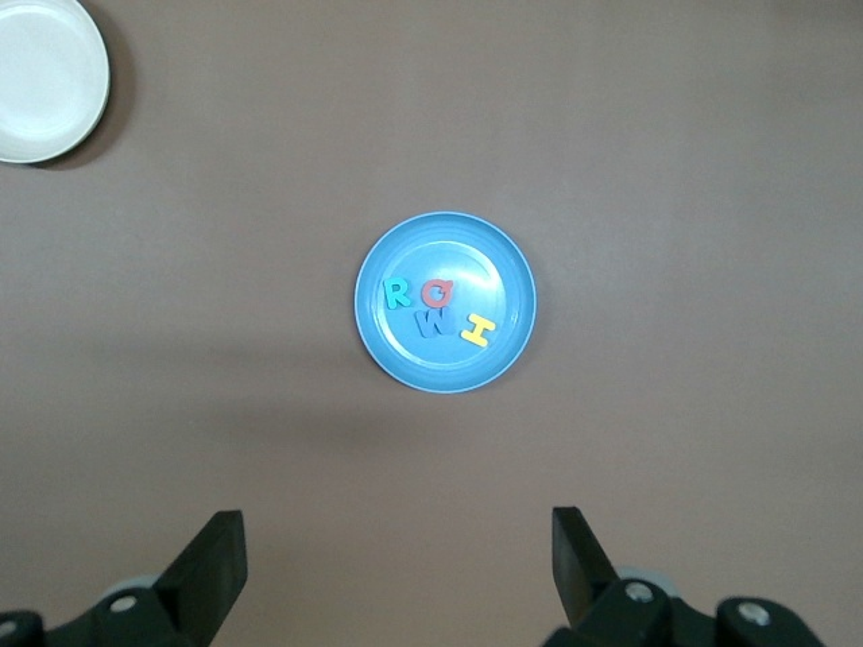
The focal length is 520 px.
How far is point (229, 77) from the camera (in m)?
0.579
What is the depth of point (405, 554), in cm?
61.0
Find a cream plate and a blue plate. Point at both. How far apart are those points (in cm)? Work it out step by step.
Cream plate: pixel (41, 81), depth ≈ 57.8 cm
Blue plate: pixel (406, 356), depth ≈ 58.6 cm
Offset in the image plane ≈ 51.1 cm
Depth offset = 58.6 - 57.8 = 0.8 cm
Total distance = √(offset in the image plane² + depth offset²) = √(51.1² + 0.8²) = 51.1 cm
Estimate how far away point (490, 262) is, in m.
0.580
